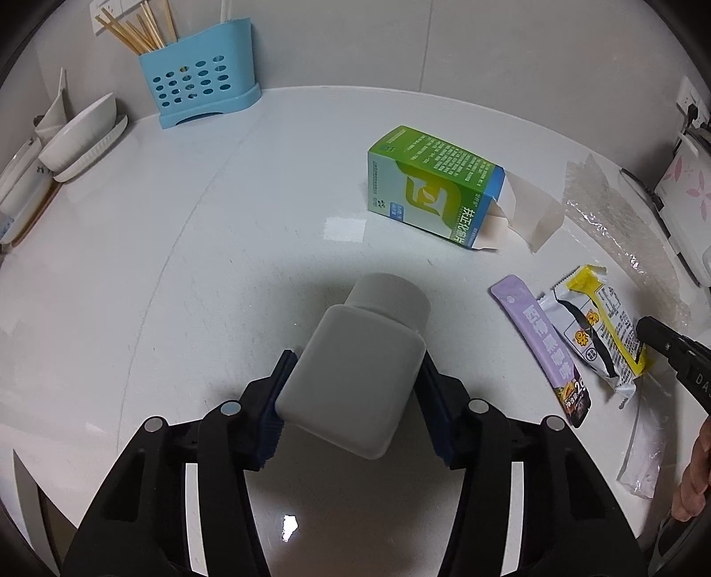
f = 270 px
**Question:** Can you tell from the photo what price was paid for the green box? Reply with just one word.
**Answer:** Unknown

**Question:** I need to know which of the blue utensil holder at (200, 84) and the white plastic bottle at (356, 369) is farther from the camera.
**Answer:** The blue utensil holder.

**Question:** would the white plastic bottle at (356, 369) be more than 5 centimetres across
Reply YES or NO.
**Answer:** NO.

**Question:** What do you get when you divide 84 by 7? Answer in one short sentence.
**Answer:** 84 divided by 7 is 12.

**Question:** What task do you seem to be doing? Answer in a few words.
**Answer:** Gripping a white bottle

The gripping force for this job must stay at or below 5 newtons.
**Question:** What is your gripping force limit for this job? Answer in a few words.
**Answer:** 5 newtons

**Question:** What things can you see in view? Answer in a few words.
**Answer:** Bottle, box, packets, wrappers, chopsticks, holder, dishes

